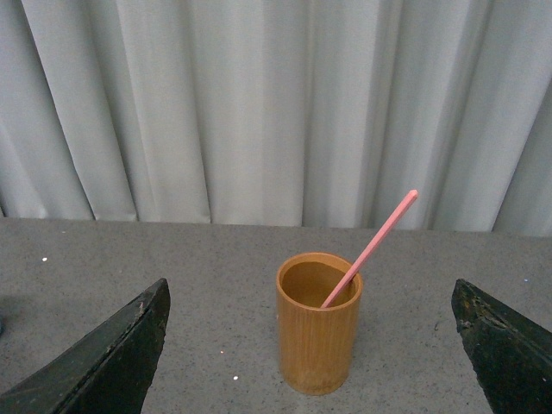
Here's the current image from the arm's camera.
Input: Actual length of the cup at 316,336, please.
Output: 149 millimeters
